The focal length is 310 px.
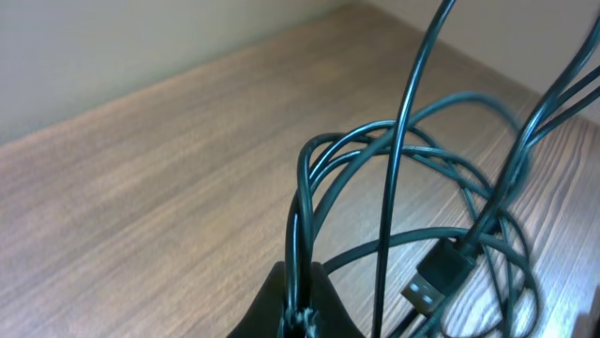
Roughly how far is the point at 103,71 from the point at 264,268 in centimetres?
40.9

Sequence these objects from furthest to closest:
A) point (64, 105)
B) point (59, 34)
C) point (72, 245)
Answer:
point (64, 105)
point (59, 34)
point (72, 245)

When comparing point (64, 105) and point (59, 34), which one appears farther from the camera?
point (64, 105)

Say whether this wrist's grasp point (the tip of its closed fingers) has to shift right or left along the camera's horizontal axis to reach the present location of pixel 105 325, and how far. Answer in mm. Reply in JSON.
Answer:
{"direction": "left", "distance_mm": 208}

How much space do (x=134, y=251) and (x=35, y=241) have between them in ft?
0.385

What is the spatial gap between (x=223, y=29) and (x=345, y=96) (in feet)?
0.914

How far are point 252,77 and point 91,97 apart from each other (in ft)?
0.916

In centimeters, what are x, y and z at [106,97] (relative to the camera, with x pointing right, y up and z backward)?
(-33.4, 12.5, -51.8)

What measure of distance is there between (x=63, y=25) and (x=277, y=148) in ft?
1.117

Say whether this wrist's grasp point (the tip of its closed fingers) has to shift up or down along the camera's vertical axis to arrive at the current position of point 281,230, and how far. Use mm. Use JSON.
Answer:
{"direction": "down", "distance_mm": 49}

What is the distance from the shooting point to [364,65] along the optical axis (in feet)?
2.217

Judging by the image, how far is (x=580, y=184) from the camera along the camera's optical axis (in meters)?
0.541

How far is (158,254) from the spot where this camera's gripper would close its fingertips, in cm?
33.5

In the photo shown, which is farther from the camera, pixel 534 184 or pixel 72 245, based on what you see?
pixel 534 184

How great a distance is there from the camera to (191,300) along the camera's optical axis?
346 millimetres

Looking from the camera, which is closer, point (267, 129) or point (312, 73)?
point (267, 129)

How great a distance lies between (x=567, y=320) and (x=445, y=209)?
0.196m

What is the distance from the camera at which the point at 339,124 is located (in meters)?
0.551

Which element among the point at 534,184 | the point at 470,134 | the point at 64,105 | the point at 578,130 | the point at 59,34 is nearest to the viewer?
the point at 59,34

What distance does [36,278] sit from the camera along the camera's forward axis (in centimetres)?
33.9

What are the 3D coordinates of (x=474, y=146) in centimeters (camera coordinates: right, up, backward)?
(32.5, 4.3, -56.3)

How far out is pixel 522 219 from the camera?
47.8 cm

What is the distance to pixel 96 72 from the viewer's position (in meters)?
0.481

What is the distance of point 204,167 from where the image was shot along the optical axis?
45.8 cm

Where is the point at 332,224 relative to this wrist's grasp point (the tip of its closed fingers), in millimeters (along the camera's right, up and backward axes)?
(46, -43, -333)

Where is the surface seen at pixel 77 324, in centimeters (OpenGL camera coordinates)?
(-23.7, -16.4, -31.9)

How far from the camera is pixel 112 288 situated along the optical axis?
1.125 feet
